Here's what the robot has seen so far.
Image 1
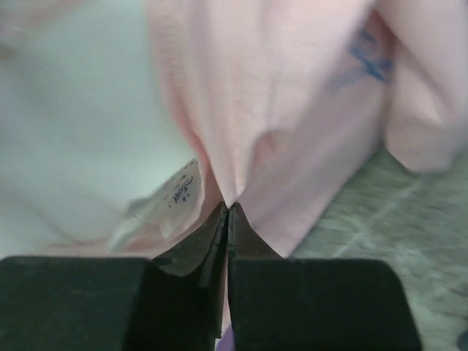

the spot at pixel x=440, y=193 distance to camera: 0.222 m
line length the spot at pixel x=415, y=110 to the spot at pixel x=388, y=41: 0.050 m
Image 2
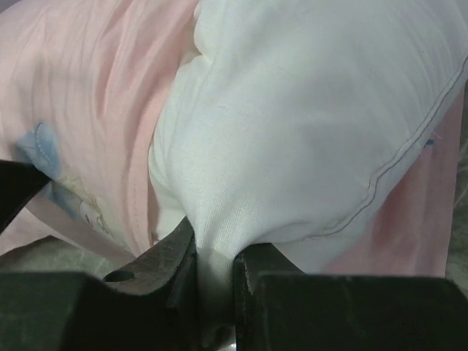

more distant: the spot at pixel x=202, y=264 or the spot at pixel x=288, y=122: the spot at pixel x=288, y=122
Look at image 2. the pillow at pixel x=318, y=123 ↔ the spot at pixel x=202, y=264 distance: 0.066 m
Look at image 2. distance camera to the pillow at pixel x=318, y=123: 0.130 m
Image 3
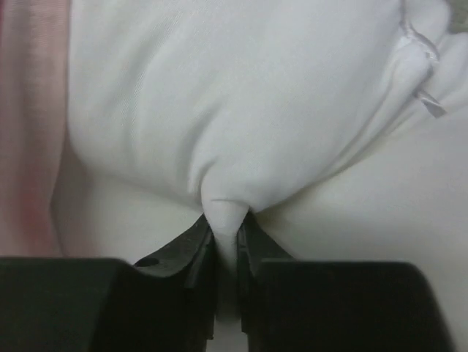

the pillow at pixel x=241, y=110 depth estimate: 0.120 m
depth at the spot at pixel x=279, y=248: 0.086 m
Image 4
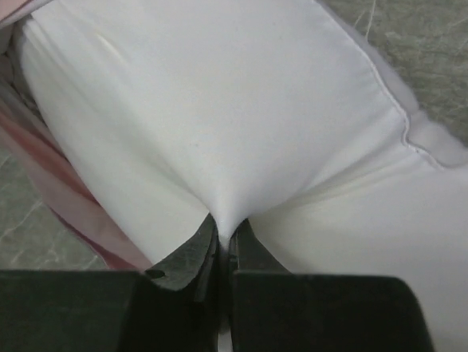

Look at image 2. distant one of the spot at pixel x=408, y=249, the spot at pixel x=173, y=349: the spot at pixel x=408, y=249
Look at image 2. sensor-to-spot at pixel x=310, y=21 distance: 0.149 m
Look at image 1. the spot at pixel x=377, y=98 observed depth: 0.212 m
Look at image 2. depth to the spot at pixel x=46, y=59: 0.236 m
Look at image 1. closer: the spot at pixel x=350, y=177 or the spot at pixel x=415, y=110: the spot at pixel x=415, y=110
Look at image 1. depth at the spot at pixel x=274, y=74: 0.160 m
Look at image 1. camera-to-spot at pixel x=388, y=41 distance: 0.193 m
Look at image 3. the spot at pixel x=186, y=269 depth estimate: 0.068 m
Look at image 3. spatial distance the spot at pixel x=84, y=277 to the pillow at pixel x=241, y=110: 0.098 m
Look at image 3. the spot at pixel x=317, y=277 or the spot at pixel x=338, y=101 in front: the spot at pixel x=317, y=277
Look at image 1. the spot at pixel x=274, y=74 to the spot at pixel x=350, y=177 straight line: 0.128 m
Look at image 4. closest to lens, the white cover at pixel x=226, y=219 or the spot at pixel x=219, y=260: the spot at pixel x=219, y=260
